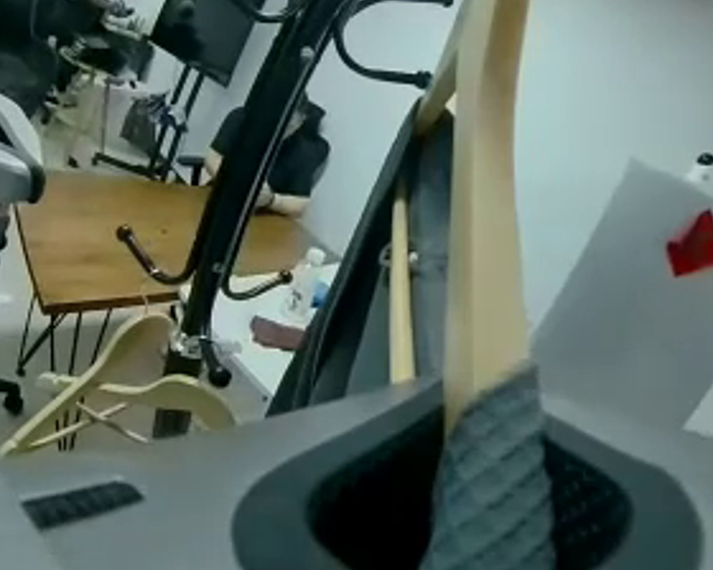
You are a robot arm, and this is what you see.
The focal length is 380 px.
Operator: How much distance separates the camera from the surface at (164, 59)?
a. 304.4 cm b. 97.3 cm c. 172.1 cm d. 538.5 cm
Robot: a
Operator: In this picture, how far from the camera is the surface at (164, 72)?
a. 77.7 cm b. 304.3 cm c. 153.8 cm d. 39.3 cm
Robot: b
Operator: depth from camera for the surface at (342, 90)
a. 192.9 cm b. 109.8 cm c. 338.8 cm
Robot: a
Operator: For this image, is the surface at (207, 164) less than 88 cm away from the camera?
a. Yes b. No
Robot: b
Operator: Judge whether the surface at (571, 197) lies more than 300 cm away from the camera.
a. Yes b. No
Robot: b
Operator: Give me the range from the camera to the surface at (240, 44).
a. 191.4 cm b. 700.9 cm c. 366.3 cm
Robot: a
